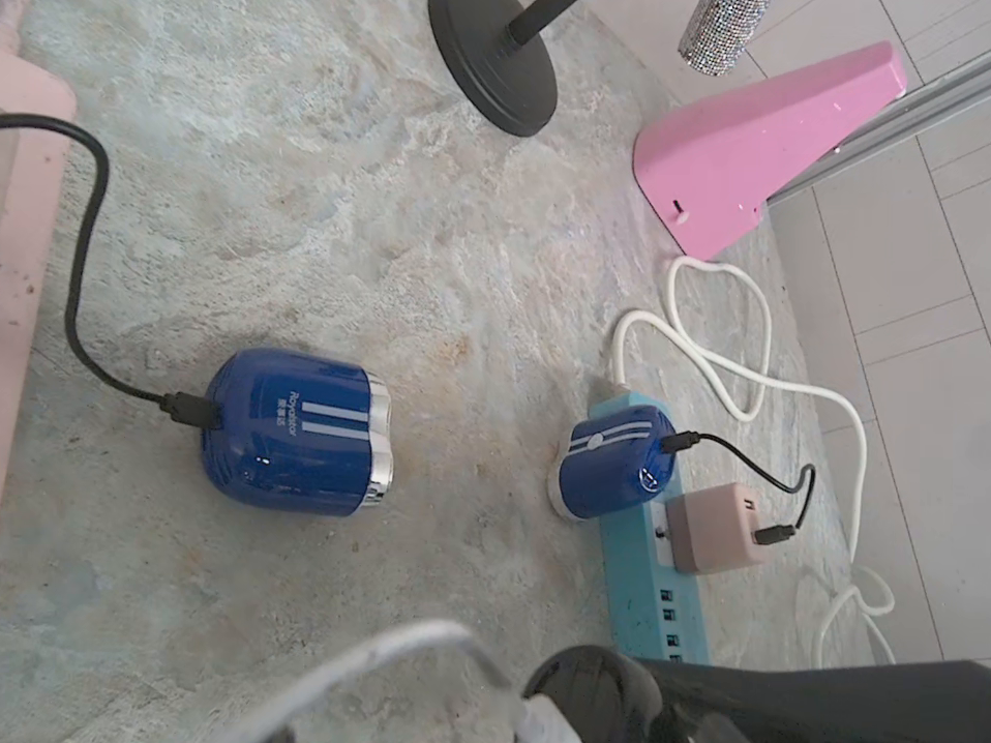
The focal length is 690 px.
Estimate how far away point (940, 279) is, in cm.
82.1
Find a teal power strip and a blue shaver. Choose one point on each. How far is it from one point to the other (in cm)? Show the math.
Teal power strip: at (650, 594), depth ≈ 38.4 cm
Blue shaver: at (616, 469), depth ≈ 35.8 cm
Offset in the image plane ≈ 7.3 cm
Depth offset = 38.4 − 35.8 = 2.6 cm
Total distance = √(offset in the image plane² + depth offset²) = √(7.3² + 2.6²) = 7.7 cm
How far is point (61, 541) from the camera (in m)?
0.208
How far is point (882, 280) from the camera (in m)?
0.865
